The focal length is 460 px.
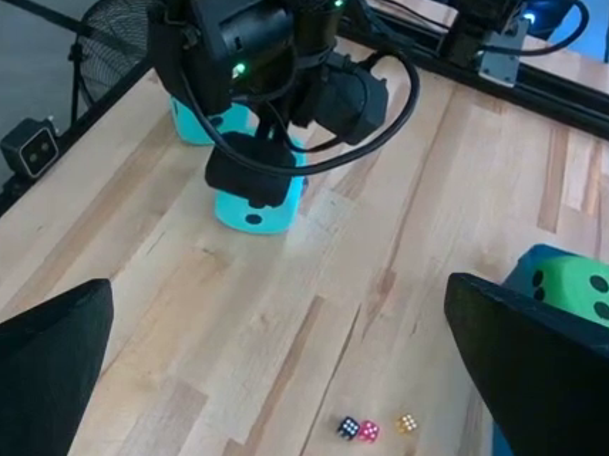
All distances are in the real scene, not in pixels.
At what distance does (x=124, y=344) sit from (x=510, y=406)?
37.2 centimetres

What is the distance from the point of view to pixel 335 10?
281mm

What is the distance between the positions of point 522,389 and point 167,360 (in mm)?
362

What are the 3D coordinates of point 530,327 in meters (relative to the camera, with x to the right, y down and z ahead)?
(0.039, 0.017, 0.086)

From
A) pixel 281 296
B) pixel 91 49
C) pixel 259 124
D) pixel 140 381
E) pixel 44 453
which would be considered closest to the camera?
pixel 44 453

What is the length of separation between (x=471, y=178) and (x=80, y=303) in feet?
1.878

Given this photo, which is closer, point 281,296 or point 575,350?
point 575,350

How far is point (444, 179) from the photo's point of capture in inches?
23.06

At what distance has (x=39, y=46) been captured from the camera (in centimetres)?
177.8

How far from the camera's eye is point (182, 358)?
0.404 metres

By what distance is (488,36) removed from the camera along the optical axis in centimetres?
66.1

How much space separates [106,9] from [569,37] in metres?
1.158

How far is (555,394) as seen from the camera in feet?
0.267

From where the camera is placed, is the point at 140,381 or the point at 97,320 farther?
the point at 140,381

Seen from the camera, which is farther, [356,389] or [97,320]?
[356,389]

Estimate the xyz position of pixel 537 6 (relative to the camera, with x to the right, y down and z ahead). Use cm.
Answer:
(38.8, -37.4, 82.3)

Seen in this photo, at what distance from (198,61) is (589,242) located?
1.711 feet

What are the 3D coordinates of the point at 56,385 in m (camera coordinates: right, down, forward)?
(-0.043, 0.028, 0.076)

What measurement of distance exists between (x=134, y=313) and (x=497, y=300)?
38.2 centimetres

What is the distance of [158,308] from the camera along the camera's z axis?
423 mm

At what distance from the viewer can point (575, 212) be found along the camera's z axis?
598 mm

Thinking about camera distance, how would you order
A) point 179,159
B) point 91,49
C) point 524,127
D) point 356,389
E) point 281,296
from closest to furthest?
1. point 356,389
2. point 281,296
3. point 179,159
4. point 524,127
5. point 91,49

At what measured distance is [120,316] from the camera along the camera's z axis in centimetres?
41.1
